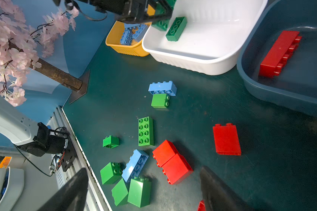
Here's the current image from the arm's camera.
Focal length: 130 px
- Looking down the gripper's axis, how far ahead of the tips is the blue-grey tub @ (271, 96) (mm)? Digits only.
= 94
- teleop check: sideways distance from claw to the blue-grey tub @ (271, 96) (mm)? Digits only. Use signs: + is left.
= -182
